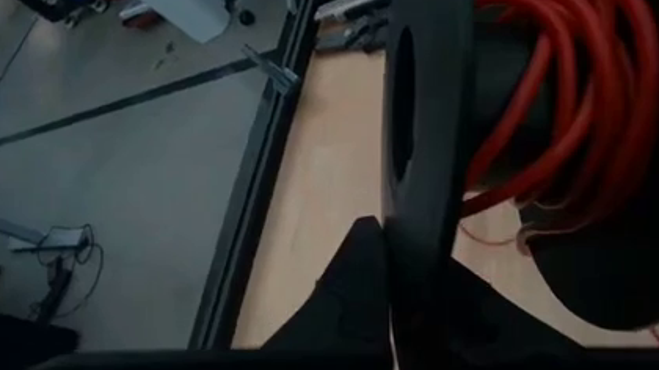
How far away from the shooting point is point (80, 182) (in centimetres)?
260.3

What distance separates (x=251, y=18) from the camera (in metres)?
2.268

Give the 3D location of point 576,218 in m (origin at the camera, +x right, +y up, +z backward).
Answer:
(0.046, -0.006, -0.092)

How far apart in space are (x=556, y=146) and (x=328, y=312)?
0.048m

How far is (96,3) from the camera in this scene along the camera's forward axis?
3.565 meters

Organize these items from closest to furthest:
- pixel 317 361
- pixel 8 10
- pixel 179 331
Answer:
pixel 317 361
pixel 179 331
pixel 8 10

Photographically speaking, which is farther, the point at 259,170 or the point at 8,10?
the point at 8,10

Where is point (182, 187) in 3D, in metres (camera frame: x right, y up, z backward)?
(-0.576, -0.007, -2.031)

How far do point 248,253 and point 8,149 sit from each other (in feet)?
12.093

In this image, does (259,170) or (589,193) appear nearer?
(589,193)

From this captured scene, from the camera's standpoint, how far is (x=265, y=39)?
2129 mm

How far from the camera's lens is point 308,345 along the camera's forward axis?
0.060 metres

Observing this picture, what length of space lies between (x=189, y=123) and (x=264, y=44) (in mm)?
475

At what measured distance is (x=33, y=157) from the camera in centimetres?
313.5

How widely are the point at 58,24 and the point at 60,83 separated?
95.7cm

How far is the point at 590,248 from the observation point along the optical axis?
0.099 m

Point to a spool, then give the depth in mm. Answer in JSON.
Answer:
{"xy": [584, 108], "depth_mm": 84}

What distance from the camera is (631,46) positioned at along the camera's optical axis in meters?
0.083
